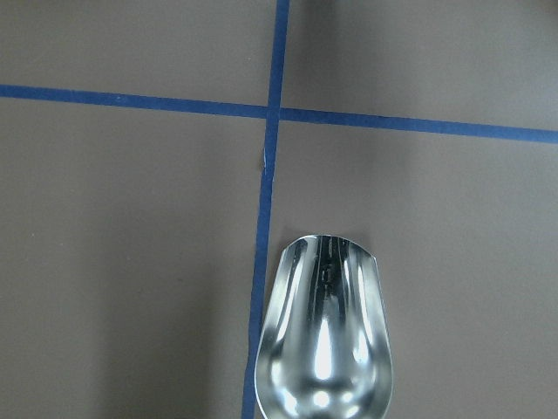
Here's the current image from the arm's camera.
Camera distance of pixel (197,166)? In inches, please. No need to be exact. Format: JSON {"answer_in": 13}
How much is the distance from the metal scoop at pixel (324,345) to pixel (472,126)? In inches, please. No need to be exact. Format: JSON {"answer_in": 8}
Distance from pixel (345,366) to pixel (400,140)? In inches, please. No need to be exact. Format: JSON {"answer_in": 7}
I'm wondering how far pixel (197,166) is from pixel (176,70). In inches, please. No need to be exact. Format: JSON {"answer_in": 3}
